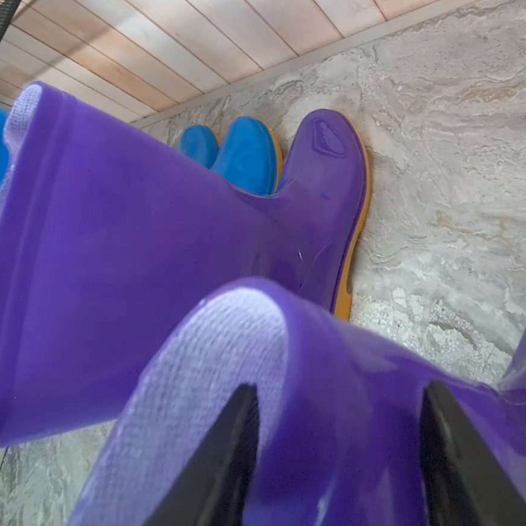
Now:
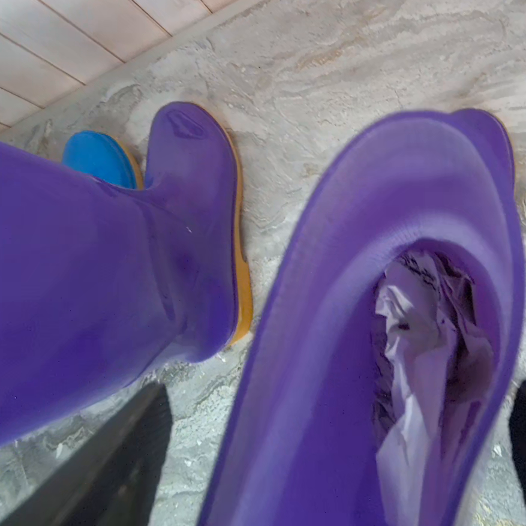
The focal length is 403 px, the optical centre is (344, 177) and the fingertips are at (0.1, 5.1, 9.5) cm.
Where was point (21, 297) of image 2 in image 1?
[117, 294]
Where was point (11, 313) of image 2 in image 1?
[103, 308]
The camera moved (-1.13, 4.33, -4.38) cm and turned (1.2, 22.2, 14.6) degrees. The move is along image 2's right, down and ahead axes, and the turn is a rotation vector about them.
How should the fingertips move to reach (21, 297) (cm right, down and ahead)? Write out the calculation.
Match in image 1: (117, 294)
Lens distortion: small
Without the rotation = (117, 294) rotated by (-1.2, -22.2, -14.6) degrees = (-104, 448)
Shift in y = 448 - 297 = 151 px
Pixels from centre = 448 - 177 = 271 px
Depth = (focal length × move down - pixels from centre × move ahead) / shift = (403 × 4.33 - 271 × (-4.38)) / 151 = (1744.99 - (-1186.98)) / 151 = 2931.97 / 151 = 19.4 cm
Right of the camera ≈ -15.5 cm
Down from the camera ≈ 5.4 cm
From the fingertips = (right, down, depth) - fingertips = (-15.5, 5.4, 19.4) - (0.1, 5.1, 9.5) = (-15.6, 0.3, 9.9) cm
Between the fingers? no
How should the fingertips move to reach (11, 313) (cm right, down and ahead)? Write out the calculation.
Match in image 1: (103, 308)
Lens distortion: small
Without the rotation = (103, 308) rotated by (-1.2, -22.2, -14.6) degrees = (-124, 477)
Shift in y = 477 - 313 = 164 px
Pixels from centre = 477 - 177 = 300 px
Depth = (focal length × move down - pixels from centre × move ahead) / shift = (403 × 4.33 - 300 × (-4.38)) / 164 = (1744.99 - (-1314)) / 164 = 3058.99 / 164 = 18.7 cm
Right of the camera ≈ -15.5 cm
Down from the camera ≈ 5.9 cm
From the fingertips = (right, down, depth) - fingertips = (-15.5, 5.9, 18.7) - (0.1, 5.1, 9.5) = (-15.6, 0.8, 9.2) cm
Between the fingers? no
